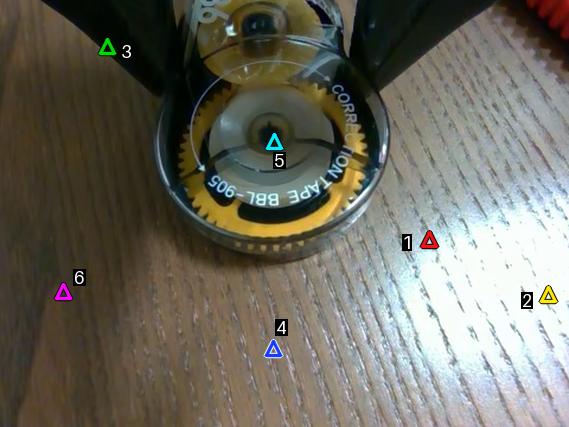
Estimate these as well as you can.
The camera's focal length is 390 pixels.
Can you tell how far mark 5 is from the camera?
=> around 7.6 centimeters
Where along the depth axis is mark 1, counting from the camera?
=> around 8.6 centimeters
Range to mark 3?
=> around 6.7 centimeters
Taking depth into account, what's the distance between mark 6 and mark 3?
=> around 5.2 centimeters
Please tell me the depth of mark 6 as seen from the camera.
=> around 8.2 centimeters
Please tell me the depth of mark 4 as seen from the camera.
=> around 7.9 centimeters
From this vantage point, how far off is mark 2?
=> around 8.2 centimeters
